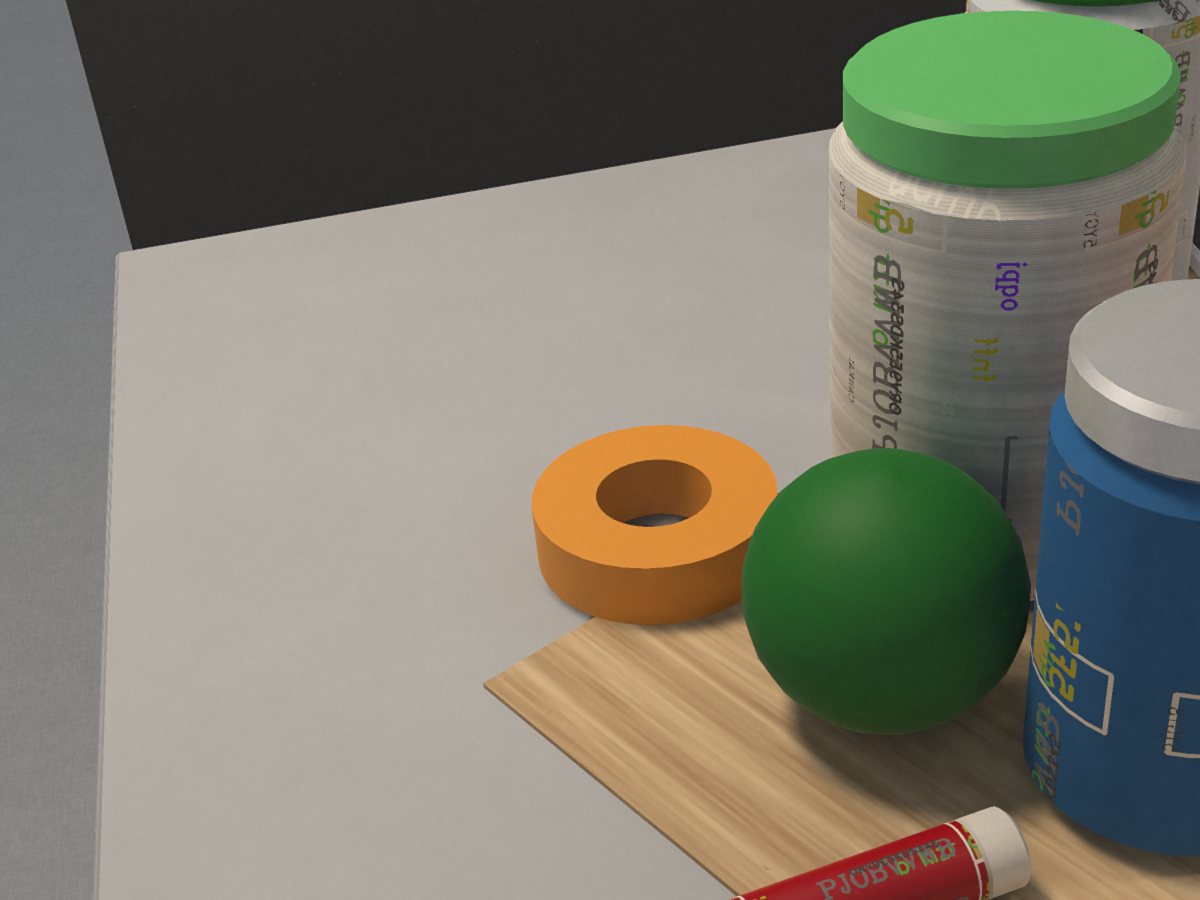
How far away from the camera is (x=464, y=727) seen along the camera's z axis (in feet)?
1.332

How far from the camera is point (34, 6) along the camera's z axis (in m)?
3.262

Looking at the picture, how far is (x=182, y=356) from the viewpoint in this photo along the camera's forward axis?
576 millimetres

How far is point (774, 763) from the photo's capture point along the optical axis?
385mm

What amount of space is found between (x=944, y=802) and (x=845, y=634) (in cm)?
5.1

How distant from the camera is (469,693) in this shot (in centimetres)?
41.6

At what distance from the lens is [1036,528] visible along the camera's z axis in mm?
405

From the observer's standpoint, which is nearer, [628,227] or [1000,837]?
[1000,837]

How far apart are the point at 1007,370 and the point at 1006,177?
4.8 cm

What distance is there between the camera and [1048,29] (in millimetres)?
398

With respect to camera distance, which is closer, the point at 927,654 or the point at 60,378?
the point at 927,654

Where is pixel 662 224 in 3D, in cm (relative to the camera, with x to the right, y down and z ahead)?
(2.4, -8.8, 63.2)

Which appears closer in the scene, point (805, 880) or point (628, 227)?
point (805, 880)

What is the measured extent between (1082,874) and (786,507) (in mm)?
101

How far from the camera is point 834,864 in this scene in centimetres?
33.7

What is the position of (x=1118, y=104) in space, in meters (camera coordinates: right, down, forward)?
(0.113, -0.076, 0.356)

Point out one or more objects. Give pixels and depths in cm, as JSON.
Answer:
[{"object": "ball", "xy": [885, 591], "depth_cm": 34.9}]

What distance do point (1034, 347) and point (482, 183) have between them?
500mm
